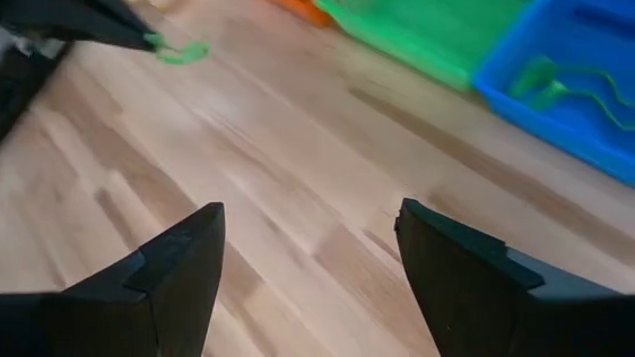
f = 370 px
<question>If x were measured leftward from the right edge, which of the green basket at (427,2) and the image centre would have the higher x, the object or the centre?</question>
<answer>the centre</answer>
<question>Of the two upright gridlines in a rule-of-thirds overlay, which one, left or right, is closer to the blue basket at (573,29)?</question>
<answer>right</answer>
<question>Which side edge of the image, left or right, would the green basket at (427,2) reach first if pushed sideways along the shortest route out?</question>
<answer>right</answer>
<question>Moving sideways at a steady speed, the blue basket at (573,29) would exit the picture slowest by heading which way, right or left?</question>
<answer>left</answer>
